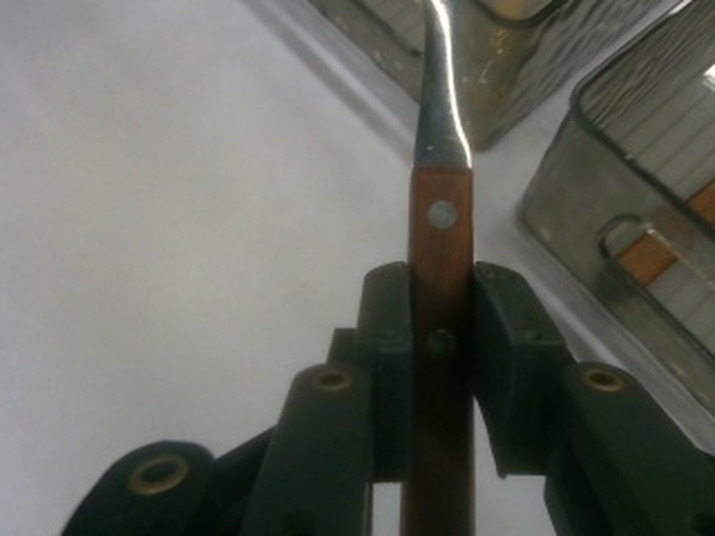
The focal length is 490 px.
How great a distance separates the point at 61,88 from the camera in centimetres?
23.5

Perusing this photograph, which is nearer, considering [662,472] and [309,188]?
[662,472]

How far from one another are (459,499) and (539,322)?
0.034m

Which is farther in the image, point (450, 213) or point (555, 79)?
point (555, 79)

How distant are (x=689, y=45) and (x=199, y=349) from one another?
0.237 m

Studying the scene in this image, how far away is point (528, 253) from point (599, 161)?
2.74 inches

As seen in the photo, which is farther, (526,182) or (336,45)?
(336,45)

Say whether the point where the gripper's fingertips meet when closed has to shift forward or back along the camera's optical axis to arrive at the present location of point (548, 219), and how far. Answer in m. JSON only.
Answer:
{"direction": "forward", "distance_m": 0.068}

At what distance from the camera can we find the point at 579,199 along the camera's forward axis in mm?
154

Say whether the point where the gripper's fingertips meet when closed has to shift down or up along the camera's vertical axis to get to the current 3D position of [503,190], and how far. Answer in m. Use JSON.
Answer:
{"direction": "up", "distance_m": 0.040}

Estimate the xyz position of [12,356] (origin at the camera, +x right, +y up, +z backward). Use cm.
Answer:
(-13.3, -3.4, -19.9)

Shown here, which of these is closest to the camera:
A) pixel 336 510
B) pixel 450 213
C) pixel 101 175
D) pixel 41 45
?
pixel 336 510

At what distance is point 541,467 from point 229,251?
0.163 m

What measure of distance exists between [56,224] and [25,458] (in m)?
0.093

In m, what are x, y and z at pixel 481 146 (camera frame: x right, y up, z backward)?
(0.055, 0.053, -0.209)

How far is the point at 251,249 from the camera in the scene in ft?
0.678

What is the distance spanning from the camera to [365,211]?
0.209 meters

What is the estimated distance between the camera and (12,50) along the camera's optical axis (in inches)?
9.56

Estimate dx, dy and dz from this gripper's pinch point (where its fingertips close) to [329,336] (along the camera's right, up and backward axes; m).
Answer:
(-0.029, -0.020, -0.083)

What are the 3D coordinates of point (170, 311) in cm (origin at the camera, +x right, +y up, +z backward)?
(-7.4, -1.7, -20.1)

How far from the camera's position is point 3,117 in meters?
0.232

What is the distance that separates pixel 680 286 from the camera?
7.42 inches

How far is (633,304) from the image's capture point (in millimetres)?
168

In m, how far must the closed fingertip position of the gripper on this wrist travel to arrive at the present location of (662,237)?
0.074

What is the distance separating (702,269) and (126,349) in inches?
7.92

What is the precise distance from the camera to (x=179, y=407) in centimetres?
19.0

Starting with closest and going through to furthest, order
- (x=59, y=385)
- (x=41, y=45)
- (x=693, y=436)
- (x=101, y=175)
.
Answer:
(x=693, y=436)
(x=59, y=385)
(x=101, y=175)
(x=41, y=45)
